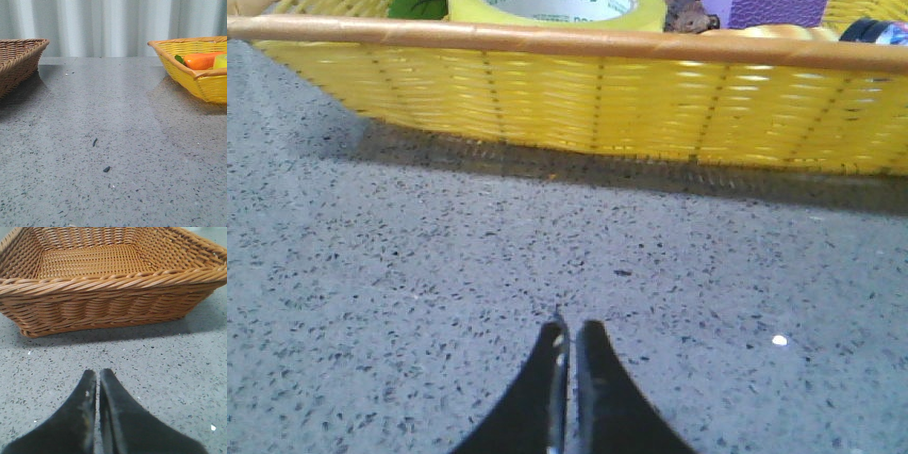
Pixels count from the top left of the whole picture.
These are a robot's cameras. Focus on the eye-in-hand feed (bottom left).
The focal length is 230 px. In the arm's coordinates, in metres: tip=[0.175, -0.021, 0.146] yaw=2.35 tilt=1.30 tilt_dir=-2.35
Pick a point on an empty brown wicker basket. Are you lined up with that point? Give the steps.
Empty brown wicker basket: pixel (101, 298)
Going straight down, the gripper lands at: (95, 443)
Offset right in the picture ≈ 0.004 m
Offset up in the picture ≈ 0.097 m
Picture right, in the arm's axes = (cos(yaw), sin(yaw)) = (cos(2.35), sin(2.35)) = (-0.703, 0.711)
Picture up, in the arm's axes = (-sin(yaw), cos(yaw)) = (-0.711, -0.703)
Move = offset right × picture right + offset up × picture up = 0.004 × (-0.703, 0.711) + 0.097 × (-0.711, -0.703) = (-0.072, -0.065) m
New position = tip + move = (0.175, -0.021) + (-0.072, -0.065) = (0.103, -0.086) m
Length of the move = √((-0.072)² + (-0.065)²) = 0.097 m
Lined up (within 0.02 m)? 0.097 ≥ 0.02, so no
